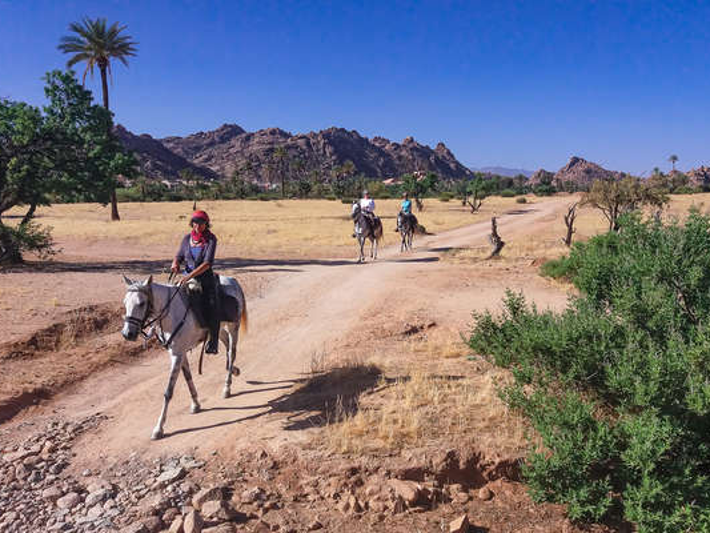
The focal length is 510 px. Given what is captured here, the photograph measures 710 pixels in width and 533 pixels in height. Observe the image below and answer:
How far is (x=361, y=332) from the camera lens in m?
10.6

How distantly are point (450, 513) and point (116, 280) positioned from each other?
1452 cm

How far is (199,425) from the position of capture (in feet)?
22.8

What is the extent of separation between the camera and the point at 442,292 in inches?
561

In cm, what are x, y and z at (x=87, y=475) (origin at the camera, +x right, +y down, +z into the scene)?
(-314, 245, 603)

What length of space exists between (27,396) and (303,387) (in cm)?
440

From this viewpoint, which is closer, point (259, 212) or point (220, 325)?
point (220, 325)

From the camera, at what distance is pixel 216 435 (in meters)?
6.59

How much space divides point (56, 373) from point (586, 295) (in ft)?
31.0

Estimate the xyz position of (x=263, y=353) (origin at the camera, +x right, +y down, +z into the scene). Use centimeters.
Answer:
(-181, 172, 1002)

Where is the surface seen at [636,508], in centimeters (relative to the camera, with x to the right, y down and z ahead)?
(271, 233, 481)

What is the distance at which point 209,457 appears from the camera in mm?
6070

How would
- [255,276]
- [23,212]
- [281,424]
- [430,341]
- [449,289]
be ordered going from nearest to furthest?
[281,424], [430,341], [449,289], [255,276], [23,212]

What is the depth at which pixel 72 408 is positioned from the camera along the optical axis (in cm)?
802

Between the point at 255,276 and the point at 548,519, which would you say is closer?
the point at 548,519

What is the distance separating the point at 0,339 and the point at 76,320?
5.16 ft

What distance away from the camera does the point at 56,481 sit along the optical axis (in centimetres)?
595

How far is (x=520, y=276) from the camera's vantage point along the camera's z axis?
1668 centimetres

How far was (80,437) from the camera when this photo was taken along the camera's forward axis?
696 cm

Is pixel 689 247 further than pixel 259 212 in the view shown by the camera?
No

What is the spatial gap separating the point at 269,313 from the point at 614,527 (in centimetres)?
927

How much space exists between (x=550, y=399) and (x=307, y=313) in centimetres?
791

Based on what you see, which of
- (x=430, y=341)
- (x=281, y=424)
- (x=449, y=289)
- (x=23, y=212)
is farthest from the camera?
(x=23, y=212)
